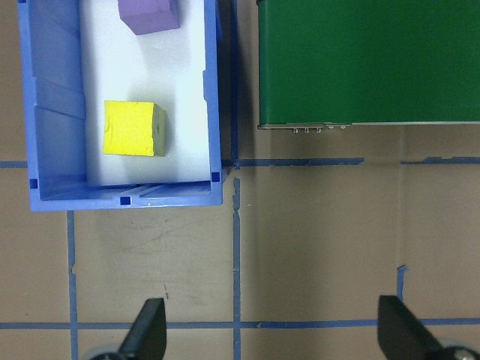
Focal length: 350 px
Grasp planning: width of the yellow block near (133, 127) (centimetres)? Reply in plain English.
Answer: The breadth of the yellow block near (133, 127) is about 7.4 centimetres.
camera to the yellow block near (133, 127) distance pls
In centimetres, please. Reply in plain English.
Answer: Relative to the camera, the yellow block near (133, 127) sits at a depth of 40.4 centimetres.
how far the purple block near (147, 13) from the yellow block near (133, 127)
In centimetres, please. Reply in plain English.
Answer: A string stretched from the purple block near (147, 13) to the yellow block near (133, 127) would measure 13.4 centimetres.
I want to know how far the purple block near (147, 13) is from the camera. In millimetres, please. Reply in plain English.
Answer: From where the picture was taken, the purple block near (147, 13) is about 405 millimetres away.
